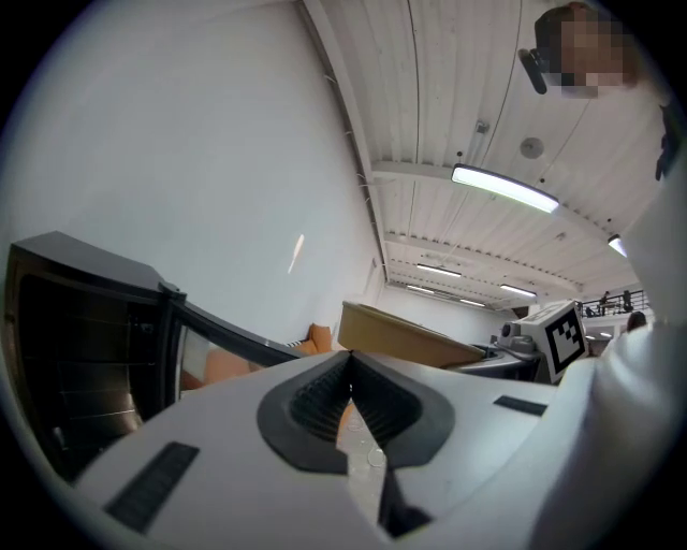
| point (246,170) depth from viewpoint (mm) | 663 |
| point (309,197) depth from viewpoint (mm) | 1199 |
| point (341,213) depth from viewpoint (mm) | 1791 |
